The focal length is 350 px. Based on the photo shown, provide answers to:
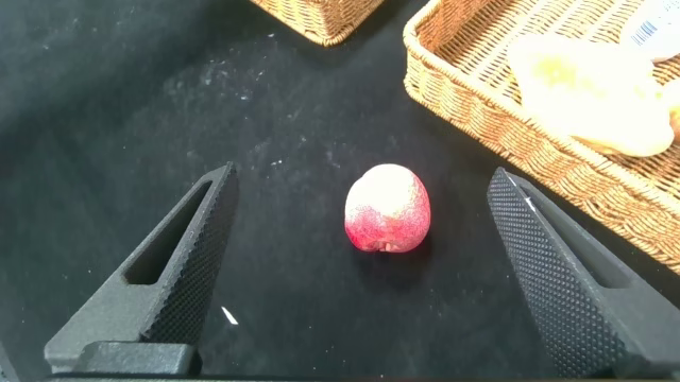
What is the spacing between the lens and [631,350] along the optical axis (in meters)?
0.062

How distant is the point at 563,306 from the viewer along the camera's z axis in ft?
0.264

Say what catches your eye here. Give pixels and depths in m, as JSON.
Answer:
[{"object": "red-pink peach", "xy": [388, 207], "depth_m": 0.250}]

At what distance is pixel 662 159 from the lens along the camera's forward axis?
28.4cm

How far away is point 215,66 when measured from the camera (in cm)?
41.8

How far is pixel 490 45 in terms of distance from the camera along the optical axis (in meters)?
0.350

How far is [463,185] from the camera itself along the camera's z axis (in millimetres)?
310

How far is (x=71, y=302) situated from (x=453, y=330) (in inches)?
14.31

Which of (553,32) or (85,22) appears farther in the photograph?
(85,22)

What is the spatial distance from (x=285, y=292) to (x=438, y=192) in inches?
6.45

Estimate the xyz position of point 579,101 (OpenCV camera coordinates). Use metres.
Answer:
(0.181, -0.070, 0.255)

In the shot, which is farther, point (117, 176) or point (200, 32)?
point (200, 32)

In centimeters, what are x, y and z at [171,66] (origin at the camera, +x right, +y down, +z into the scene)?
(-20.8, -16.1, 43.0)

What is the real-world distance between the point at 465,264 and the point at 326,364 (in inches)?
5.54

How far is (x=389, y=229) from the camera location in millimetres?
251

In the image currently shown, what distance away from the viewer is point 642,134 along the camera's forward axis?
0.740 feet

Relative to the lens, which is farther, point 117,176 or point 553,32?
point 117,176

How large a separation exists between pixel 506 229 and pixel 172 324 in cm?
9.9
